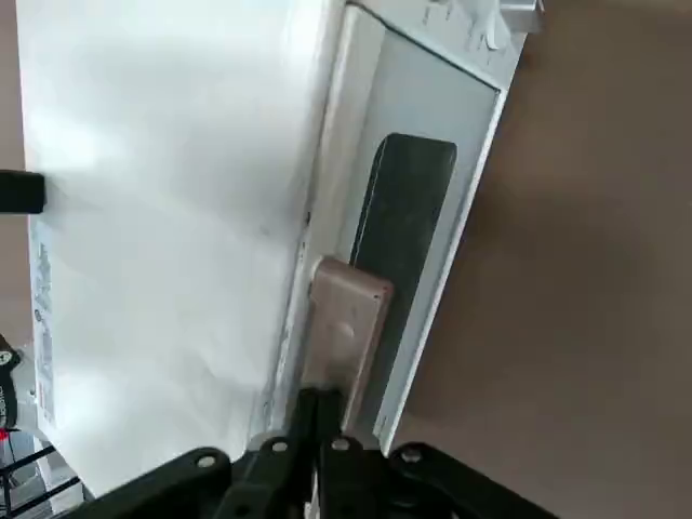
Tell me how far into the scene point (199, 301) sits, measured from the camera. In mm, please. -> 156 millimeters
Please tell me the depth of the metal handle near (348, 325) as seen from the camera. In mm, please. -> 135 millimeters
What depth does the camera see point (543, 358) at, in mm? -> 283 millimeters
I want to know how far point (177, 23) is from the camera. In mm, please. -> 138 millimeters
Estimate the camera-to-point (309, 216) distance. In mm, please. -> 127 millimeters
